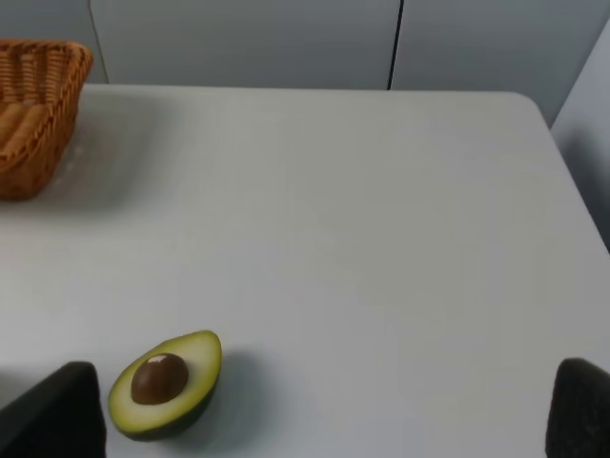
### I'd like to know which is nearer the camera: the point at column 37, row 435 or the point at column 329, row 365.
the point at column 37, row 435

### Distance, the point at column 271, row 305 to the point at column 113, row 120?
~307mm

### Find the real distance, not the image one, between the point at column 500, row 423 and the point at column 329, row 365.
~126mm

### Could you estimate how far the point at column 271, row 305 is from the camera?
~470mm

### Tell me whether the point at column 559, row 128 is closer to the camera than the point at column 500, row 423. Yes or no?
no

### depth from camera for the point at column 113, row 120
~636mm

